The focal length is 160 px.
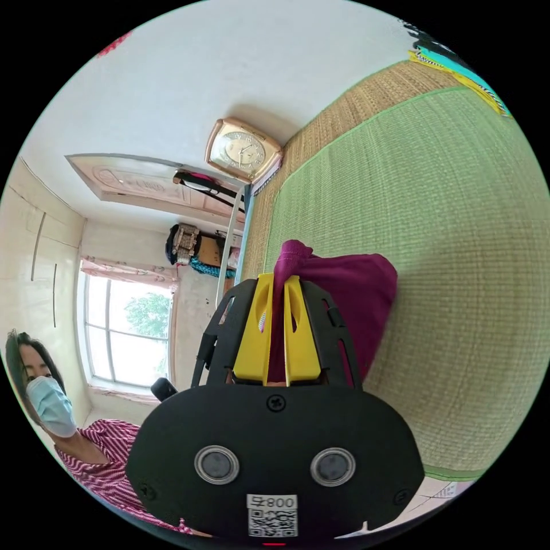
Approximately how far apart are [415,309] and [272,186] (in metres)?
0.591

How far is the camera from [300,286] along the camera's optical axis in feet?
0.348

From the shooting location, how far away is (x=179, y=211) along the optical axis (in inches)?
49.71

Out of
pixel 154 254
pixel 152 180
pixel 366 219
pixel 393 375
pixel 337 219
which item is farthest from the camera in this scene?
pixel 154 254

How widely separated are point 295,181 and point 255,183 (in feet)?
1.180

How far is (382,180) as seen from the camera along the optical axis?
18.9 cm

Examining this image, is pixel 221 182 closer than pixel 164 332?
Yes

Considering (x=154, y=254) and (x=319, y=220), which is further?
(x=154, y=254)

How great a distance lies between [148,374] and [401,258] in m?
3.148

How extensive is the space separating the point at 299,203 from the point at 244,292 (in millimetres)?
362

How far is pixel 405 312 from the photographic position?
146mm

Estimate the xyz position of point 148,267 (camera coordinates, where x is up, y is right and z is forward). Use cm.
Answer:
(17.0, -164.2, 172.2)

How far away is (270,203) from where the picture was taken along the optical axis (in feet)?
1.794

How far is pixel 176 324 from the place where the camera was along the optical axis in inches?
76.31

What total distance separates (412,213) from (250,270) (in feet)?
1.721

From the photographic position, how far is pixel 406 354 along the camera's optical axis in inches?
5.22

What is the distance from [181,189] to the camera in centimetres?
95.2

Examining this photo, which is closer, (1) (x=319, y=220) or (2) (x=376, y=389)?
(2) (x=376, y=389)

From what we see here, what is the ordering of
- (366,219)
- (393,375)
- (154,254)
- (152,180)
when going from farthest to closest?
1. (154,254)
2. (152,180)
3. (366,219)
4. (393,375)

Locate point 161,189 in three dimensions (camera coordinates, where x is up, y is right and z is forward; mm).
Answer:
(682, -847, 920)

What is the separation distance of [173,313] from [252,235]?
1.922 m

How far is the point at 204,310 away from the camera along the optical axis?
2129 mm

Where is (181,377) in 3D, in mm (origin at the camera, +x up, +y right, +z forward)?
(-1474, -1401, 1933)
